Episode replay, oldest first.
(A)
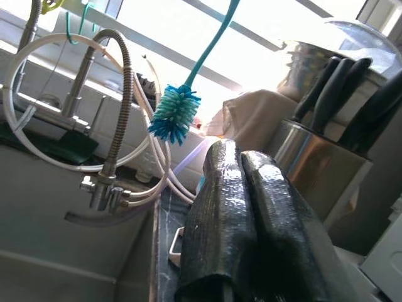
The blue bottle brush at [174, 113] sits 369 mm from the camera.
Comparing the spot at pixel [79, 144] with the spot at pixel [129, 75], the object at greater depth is the spot at pixel [79, 144].
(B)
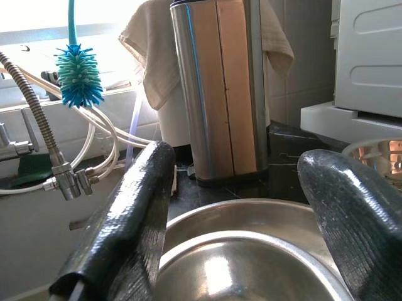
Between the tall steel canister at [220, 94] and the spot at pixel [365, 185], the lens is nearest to the spot at pixel [365, 185].
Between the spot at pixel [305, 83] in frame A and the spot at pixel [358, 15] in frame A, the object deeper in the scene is the spot at pixel [358, 15] in frame A.
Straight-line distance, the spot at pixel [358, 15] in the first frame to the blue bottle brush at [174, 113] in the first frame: 554 mm.
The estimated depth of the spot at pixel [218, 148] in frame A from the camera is 89 mm.
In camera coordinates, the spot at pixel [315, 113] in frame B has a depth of 563 mm.
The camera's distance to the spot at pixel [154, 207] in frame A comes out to 461 mm.
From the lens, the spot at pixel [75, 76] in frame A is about 431 mm away.
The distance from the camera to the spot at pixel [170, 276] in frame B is 182 mm.
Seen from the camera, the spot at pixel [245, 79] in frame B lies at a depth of 327 mm.
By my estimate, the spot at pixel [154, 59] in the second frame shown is 388 mm from the camera.
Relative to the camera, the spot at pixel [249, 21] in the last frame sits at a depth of 306 mm.
